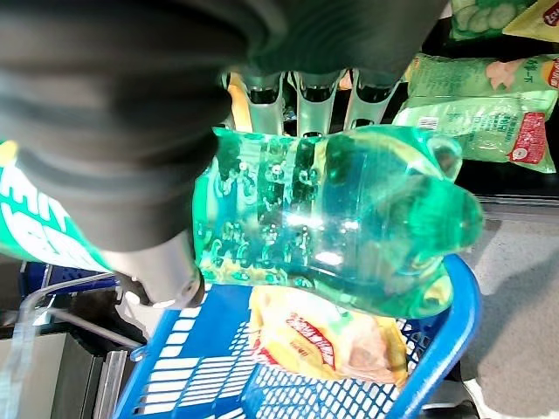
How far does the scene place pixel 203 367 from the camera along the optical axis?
15.29 inches

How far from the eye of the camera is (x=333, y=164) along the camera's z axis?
10.0 cm

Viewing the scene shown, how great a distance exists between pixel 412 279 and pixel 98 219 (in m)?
0.103

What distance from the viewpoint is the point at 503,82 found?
336 millimetres

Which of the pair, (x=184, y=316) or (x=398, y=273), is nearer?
(x=398, y=273)

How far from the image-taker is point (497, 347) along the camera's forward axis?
1.711ft

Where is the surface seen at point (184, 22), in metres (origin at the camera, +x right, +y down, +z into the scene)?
(-0.013, -0.031, 0.042)

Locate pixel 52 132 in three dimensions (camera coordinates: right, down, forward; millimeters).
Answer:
(-35, -15, 46)

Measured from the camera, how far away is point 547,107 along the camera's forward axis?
0.321 meters

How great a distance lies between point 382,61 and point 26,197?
141mm

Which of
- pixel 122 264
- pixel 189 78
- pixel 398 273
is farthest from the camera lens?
pixel 398 273

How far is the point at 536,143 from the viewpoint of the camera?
338 millimetres

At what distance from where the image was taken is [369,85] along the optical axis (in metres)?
0.118

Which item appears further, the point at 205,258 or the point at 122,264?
the point at 205,258

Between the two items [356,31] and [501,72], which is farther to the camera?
[501,72]

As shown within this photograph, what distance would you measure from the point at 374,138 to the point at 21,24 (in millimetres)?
98

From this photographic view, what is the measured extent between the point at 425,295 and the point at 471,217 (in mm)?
34

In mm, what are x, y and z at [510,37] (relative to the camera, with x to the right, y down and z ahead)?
(304, -232, 338)

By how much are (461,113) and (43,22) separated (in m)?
0.461

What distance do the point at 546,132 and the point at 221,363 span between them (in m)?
0.526

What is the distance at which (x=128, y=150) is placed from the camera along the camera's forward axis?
0.162 feet

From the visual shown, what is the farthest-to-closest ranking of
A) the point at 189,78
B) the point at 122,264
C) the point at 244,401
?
the point at 244,401
the point at 122,264
the point at 189,78

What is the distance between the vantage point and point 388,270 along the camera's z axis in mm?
101
